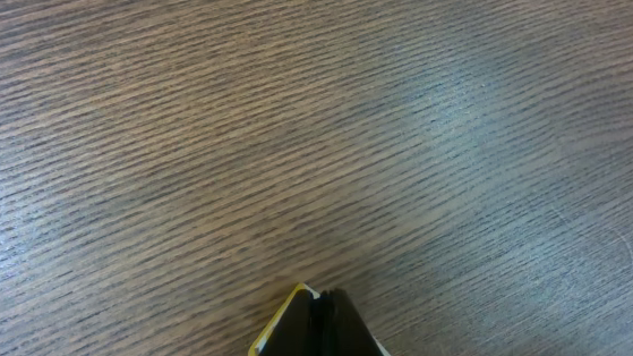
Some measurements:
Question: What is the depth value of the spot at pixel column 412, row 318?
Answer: 140 millimeters

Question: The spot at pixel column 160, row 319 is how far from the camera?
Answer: 116 millimeters

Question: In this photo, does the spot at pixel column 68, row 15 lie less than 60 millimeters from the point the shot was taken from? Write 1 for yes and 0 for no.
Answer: 0

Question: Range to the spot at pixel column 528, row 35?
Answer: 143 millimeters

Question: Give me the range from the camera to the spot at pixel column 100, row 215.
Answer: 110 millimeters

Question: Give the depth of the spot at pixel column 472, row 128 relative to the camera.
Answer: 140 millimeters

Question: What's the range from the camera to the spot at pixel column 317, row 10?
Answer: 121 millimeters

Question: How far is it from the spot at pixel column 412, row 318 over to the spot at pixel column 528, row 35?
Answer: 120 millimeters

